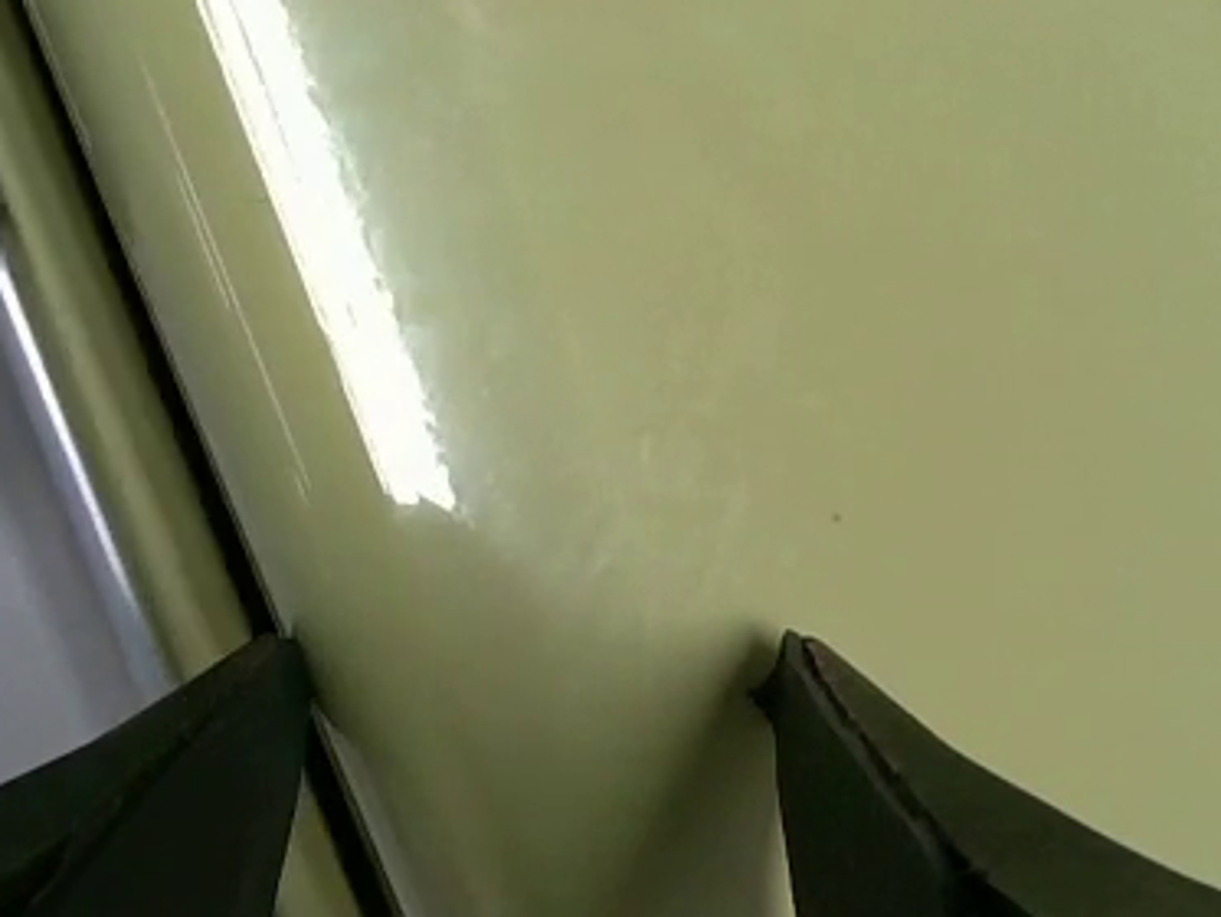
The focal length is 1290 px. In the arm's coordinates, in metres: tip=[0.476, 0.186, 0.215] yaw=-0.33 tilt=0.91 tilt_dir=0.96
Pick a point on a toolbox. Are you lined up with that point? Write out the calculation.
Toolbox: pixel (689, 207)
Going straight down, the gripper lands at: (539, 666)
Offset right in the image ≈ 0.014 m
Offset up in the image ≈ 0.052 m
Image right, in the arm's axes = (cos(yaw), sin(yaw)) = (cos(-0.33), sin(-0.33)) = (0.946, -0.324)
Image up, in the arm's axes = (-sin(yaw), cos(yaw)) = (0.324, 0.946)
Move = offset right × image right + offset up × image up = 0.014 × (0.946, -0.324) + 0.052 × (0.324, 0.946) = (0.030, 0.045) m
New position = tip + move = (0.476, 0.186) + (0.030, 0.045) = (0.506, 0.231) m
Length of the move = √(0.030² + 0.045²) = 0.054 m
Lined up (within 0.02 m)? 0.054 ≥ 0.02, so no
